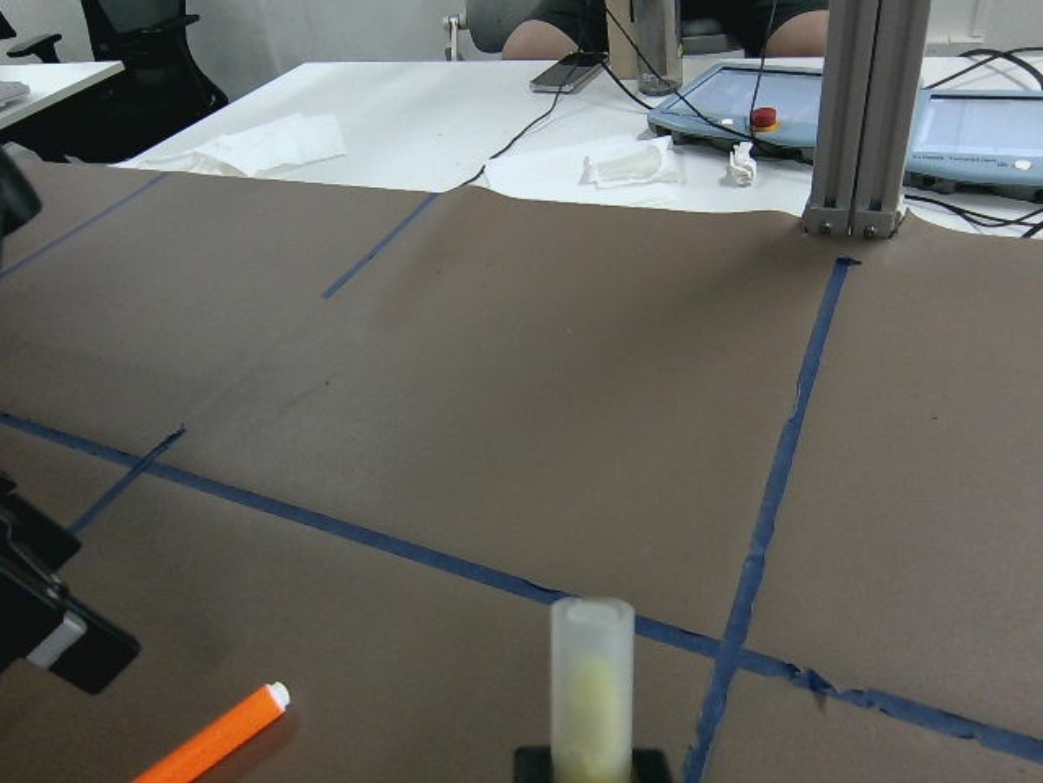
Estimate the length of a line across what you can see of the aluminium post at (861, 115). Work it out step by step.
True size ≈ 6.1 cm
Opposite edges: (819, 110), (911, 122)
Size in pixels = √((911 − 819)² + (122 − 110)²) = 93 px
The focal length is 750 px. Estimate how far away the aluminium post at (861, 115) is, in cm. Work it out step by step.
Depth = focal length × true size / size in pixels = 750 × 6.1 / 93 = 49.2 cm
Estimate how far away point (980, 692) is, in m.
0.316
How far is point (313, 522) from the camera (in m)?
0.452
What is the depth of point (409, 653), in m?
0.373
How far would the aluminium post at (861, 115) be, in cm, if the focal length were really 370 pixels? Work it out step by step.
Depth = focal length × true size / size in pixels = 370 × 6.1 / 93 = 24.3 cm
